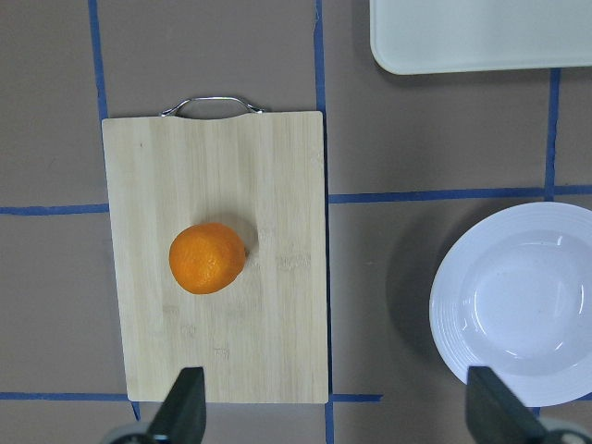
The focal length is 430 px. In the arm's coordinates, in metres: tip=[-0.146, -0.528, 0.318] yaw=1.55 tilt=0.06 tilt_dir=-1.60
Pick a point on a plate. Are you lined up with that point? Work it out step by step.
Plate: at (511, 302)
Where the gripper would land: (330, 241)
Gap right in the picture ~ 0.199 m
Gap up in the picture ~ -0.070 m
Picture right, in the arm's axes = (cos(yaw), sin(yaw)) = (cos(1.55), sin(1.55)) = (0.021, 1.000)
Picture up, in the arm's axes = (-sin(yaw), cos(yaw)) = (-1.000, 0.021)
Move = gap right * picture right + gap up * picture up = 0.199 * (0.021, 1.000) + (-0.070) * (-1.000, 0.021) = (0.074, 0.198) m
Goal = tip + move = (-0.146, -0.528) + (0.074, 0.198) = (-0.072, -0.330) m
Distance to move = sqrt(0.074**2 + 0.198**2) = 0.211 m
Lined up (within 0.02 m)? 0.211 >= 0.02, so no
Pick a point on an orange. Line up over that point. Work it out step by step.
Orange: at (206, 253)
Where the gripper would land: (330, 241)
Gap right in the picture ~ -0.120 m
Gap up in the picture ~ 0.001 m
Picture right, in the arm's axes = (cos(yaw), sin(yaw)) = (cos(1.55), sin(1.55)) = (0.021, 1.000)
Picture up, in the arm's axes = (-sin(yaw), cos(yaw)) = (-1.000, 0.021)
Move = gap right * picture right + gap up * picture up = -0.120 * (0.021, 1.000) + 0.001 * (-1.000, 0.021) = (-0.004, -0.120) m
Goal = tip + move = (-0.146, -0.528) + (-0.004, -0.120) = (-0.150, -0.648) m
Distance to move = sqrt((-0.004)**2 + (-0.120)**2) = 0.120 m
Lined up before the move (within 0.02 m)? 0.120 >= 0.02, so no
